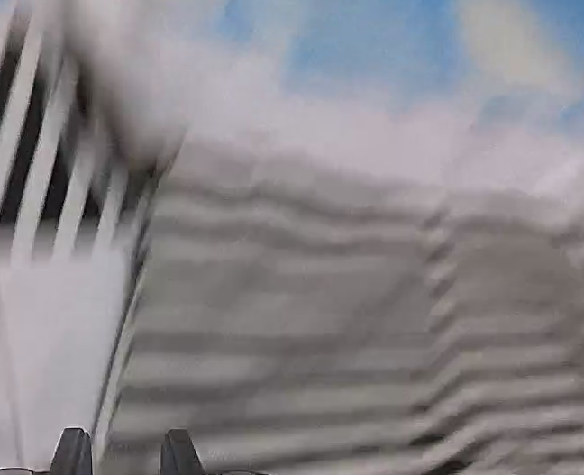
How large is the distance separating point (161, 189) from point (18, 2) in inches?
5.05

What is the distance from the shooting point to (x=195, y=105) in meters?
0.321

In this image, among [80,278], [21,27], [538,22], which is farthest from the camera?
[538,22]

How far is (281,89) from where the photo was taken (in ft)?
1.168

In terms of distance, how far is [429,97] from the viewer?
1.362 ft

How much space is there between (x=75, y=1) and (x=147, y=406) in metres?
0.213

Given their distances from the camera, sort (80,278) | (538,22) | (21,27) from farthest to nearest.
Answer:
(538,22), (21,27), (80,278)

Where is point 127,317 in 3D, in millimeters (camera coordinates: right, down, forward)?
(-63, 31, 251)

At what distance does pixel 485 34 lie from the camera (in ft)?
1.629

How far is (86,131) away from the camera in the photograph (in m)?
0.284

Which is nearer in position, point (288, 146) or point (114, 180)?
point (114, 180)

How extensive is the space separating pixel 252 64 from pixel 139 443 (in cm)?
21.5

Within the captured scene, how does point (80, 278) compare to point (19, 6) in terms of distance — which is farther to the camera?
point (19, 6)

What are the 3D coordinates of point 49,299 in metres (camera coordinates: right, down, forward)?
(-0.091, 0.023, 0.240)

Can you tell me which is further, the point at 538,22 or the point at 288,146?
the point at 538,22

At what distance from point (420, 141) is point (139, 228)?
186 mm

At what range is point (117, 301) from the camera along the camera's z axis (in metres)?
0.253

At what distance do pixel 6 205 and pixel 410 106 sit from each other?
249 millimetres

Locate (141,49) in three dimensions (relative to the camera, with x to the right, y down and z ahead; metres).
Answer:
(-0.073, -0.096, 0.323)

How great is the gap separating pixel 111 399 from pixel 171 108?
0.146 metres

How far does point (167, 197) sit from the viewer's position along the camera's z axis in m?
0.284

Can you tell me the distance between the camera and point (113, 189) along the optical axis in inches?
10.86

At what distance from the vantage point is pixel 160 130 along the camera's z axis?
0.302 meters
